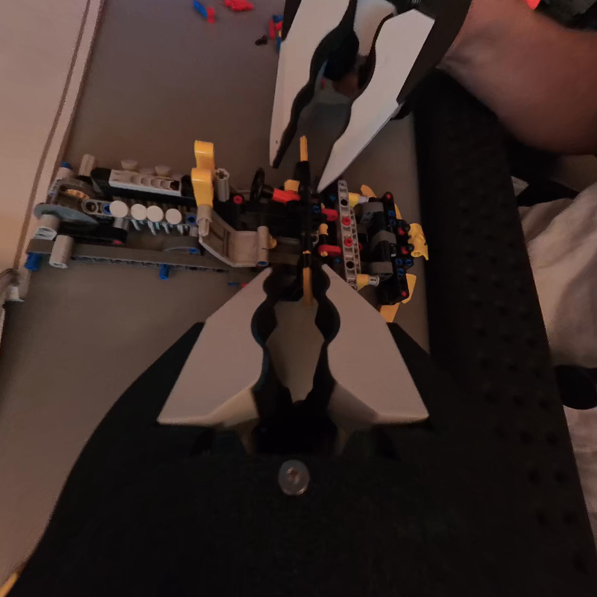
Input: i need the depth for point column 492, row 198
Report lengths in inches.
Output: about 9.3 inches
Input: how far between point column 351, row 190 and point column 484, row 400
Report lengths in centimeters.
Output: about 18.6 centimeters
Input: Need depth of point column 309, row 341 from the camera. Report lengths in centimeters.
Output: about 17.2 centimeters
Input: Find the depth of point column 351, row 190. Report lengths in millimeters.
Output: about 223 millimeters
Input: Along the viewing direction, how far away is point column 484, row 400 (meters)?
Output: about 0.167 meters
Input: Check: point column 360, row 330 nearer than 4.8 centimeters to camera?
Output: no
